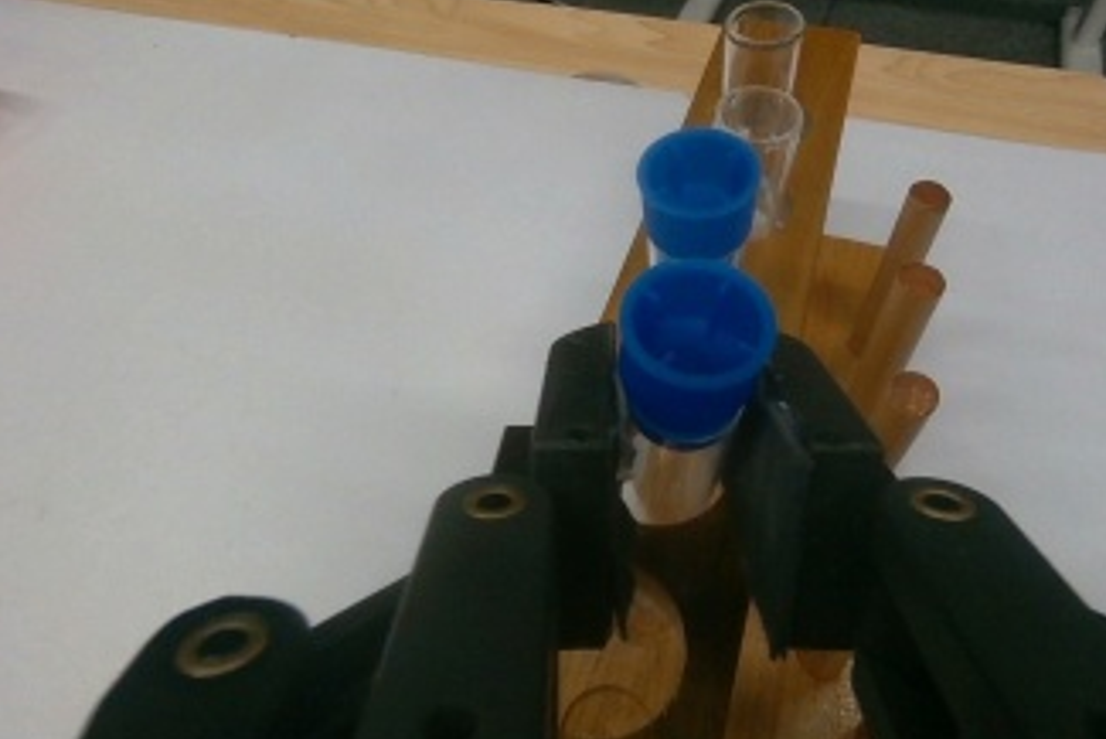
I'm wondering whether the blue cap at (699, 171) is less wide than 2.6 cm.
yes
